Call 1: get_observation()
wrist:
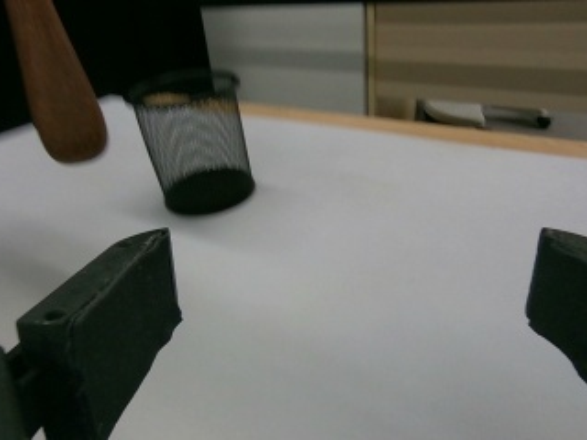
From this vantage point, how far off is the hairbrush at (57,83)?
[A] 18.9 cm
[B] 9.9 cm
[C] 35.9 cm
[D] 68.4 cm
A
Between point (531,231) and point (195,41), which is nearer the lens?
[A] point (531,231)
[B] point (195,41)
A
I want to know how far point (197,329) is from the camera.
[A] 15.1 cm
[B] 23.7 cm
B
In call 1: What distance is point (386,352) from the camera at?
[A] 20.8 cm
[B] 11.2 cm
A
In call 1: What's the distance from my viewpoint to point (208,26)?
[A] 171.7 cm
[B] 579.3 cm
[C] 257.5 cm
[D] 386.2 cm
A
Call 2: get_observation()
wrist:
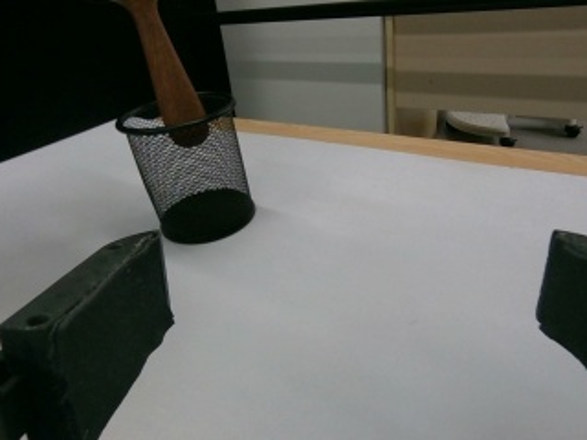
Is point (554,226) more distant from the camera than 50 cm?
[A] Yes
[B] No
B
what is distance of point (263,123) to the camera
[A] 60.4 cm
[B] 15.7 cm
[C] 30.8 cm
A
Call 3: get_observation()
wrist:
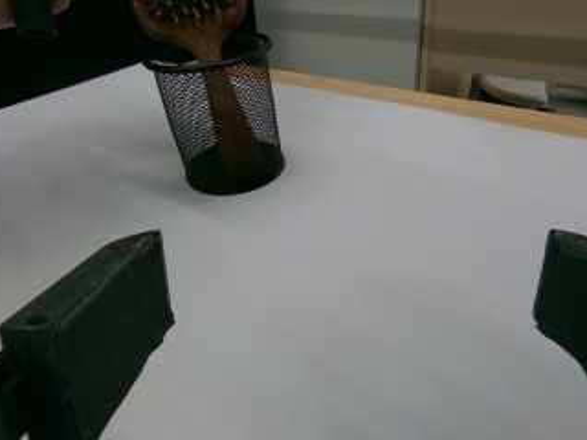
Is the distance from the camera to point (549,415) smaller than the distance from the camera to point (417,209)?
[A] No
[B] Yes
B
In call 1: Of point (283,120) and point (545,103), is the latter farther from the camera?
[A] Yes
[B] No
A
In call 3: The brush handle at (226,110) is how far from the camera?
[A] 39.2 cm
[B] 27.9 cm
B
